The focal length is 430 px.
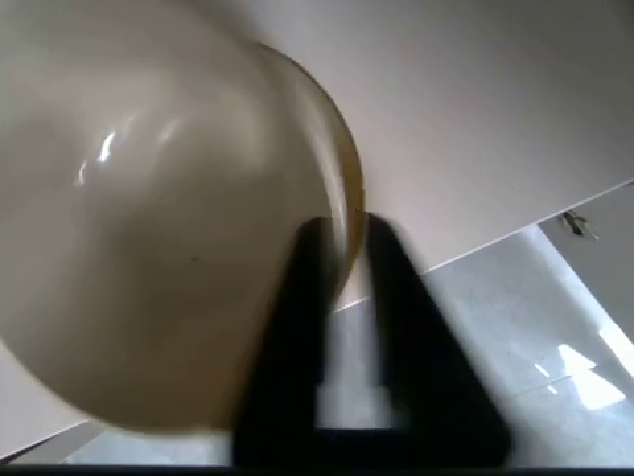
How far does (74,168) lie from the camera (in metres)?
0.173

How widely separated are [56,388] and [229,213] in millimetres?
88

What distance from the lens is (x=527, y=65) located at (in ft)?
0.582

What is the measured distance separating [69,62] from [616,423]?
69.7 centimetres

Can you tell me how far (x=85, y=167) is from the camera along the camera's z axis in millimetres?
175

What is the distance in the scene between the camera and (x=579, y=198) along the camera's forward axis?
0.174 metres

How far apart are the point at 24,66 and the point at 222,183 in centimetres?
7.9

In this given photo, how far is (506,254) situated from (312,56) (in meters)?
0.468

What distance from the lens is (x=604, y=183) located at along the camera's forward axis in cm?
17.0

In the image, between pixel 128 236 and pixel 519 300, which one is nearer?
pixel 128 236

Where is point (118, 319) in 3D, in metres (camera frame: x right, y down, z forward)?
(-0.078, 0.032, 0.169)

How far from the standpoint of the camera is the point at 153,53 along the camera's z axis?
156mm

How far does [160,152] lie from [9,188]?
0.057 metres

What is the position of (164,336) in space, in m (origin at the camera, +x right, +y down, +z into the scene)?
(-0.059, 0.038, 0.167)

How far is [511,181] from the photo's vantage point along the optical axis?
181 millimetres

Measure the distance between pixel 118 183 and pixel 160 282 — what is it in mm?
45

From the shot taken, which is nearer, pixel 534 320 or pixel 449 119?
pixel 449 119

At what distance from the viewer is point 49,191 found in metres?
0.170

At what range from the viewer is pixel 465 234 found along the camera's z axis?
18.7cm

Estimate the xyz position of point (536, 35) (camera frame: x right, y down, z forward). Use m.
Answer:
(0.089, -0.082, 0.175)

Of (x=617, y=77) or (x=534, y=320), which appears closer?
(x=617, y=77)
